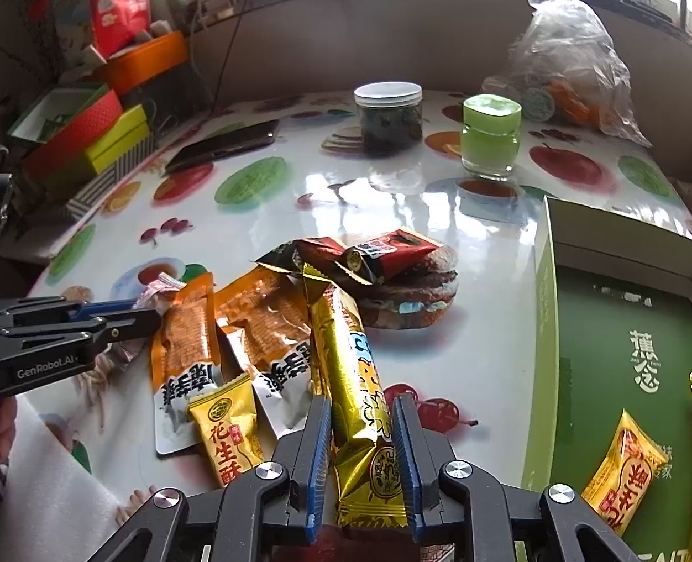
Question: What's the distance between the long gold bar at pixel <354, 372> and the small yellow peanut-candy packet at pixel <227, 432> in mm?
Answer: ~66 mm

Question: What's the distance between the green box at pixel <630, 339> and the spot at pixel <624, 467> in mm?
Answer: ~88 mm

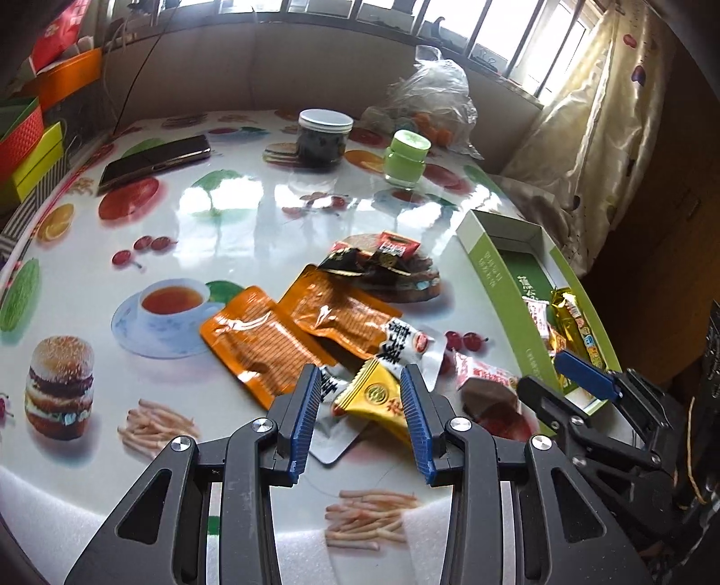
Question: What's the distance between the glossy counter at pixel <252, 212> and the spot at pixel <536, 168> in mm?
Answer: ~780 mm

Question: What's the distance between the yellow triangular packet at pixel <376, 398> and the spot at pixel <194, 375> in mm?
Answer: ~116 mm

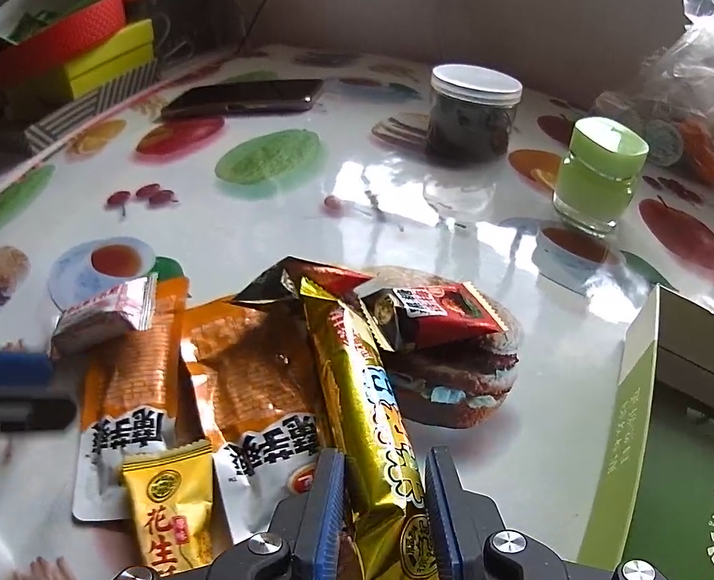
Question: What's the distance between the round table at pixel <312, 182> and the spot at pixel <229, 215> in mm?
Answer: ~61 mm

Question: What's the distance between the spot at pixel <507, 297> and the phone at pixel <242, 98> in mm?
Answer: ~327 mm

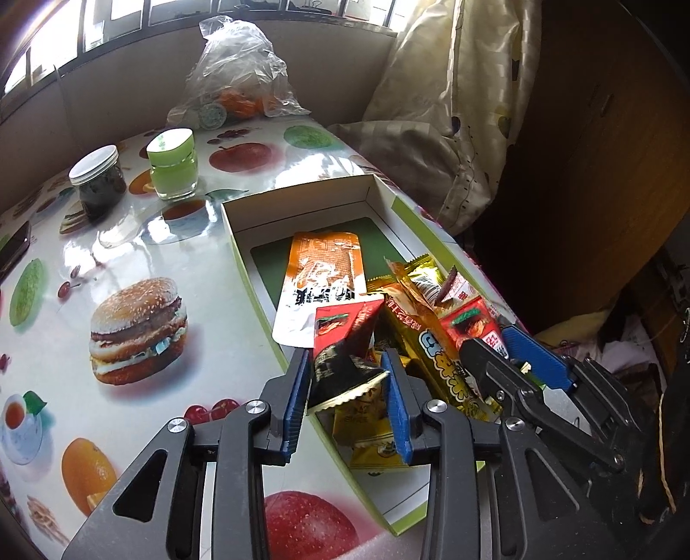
Question: What's the distance between the spot at pixel <550, 256> and the spot at pixel <428, 384> in mm?
Answer: ~781 mm

Question: What's the distance between the bag at pixel <235, 73> and the spot at pixel <441, 81> in mm?
Answer: ~483 mm

